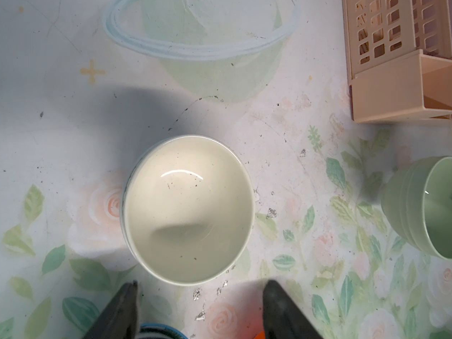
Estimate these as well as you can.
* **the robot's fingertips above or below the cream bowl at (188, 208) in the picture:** below
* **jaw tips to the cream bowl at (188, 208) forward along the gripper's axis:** 14.4cm
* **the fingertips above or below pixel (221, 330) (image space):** above
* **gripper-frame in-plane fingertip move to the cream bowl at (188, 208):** left: 1.3cm; down: 8.6cm
